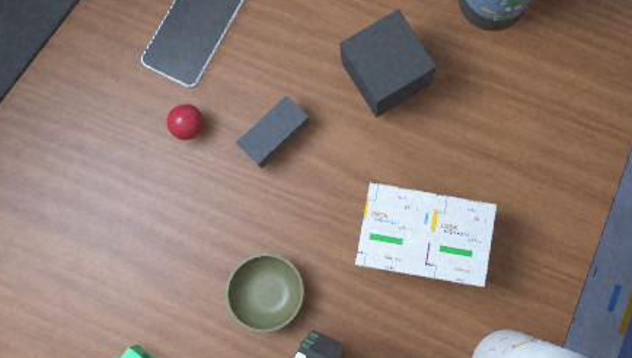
The distance between the camera and the ball at pixel <185, 121> comes out to 0.85 m.
Along the camera's viewing axis, pixel <213, 56> is 0.90 m out.
Along the camera's viewing axis, pixel <217, 136> is 0.89 m out.
From where the picture was taken, pixel <318, 185> is about 0.87 m away.
The estimated depth of pixel <294, 233> from the camera is 0.87 m.
